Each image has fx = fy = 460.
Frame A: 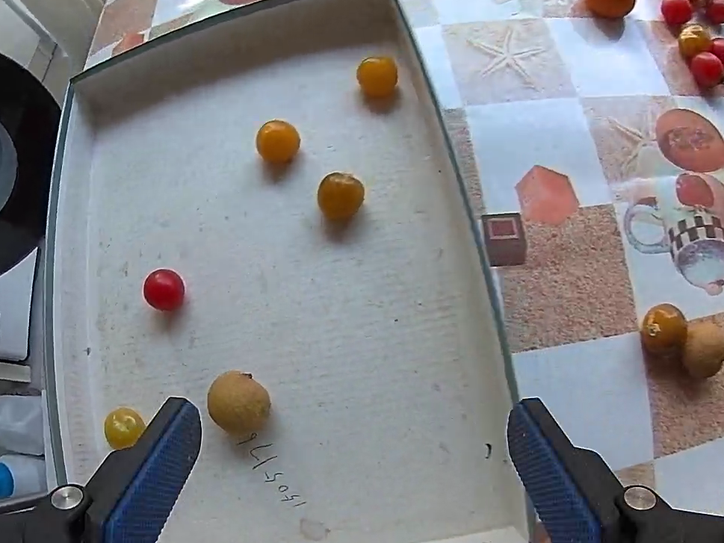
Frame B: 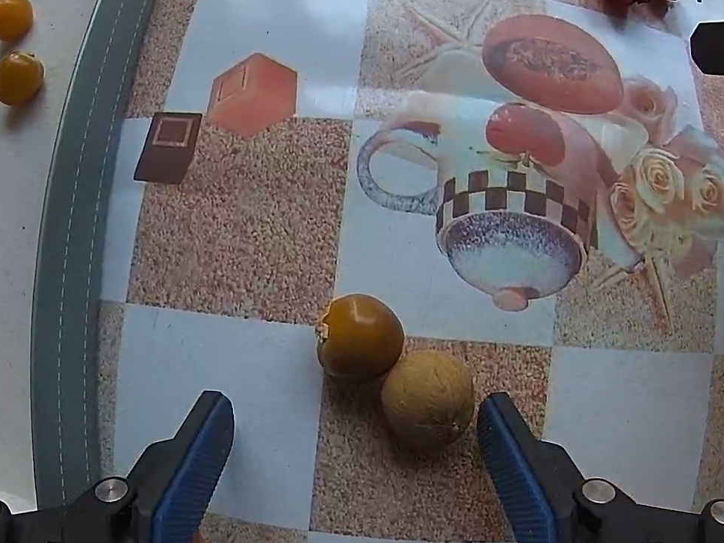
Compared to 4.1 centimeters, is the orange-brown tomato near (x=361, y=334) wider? no
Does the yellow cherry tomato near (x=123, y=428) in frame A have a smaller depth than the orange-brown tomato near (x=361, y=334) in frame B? no
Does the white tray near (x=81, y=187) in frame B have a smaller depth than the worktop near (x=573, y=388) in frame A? yes
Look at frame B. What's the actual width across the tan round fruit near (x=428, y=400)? 2.3 centimeters
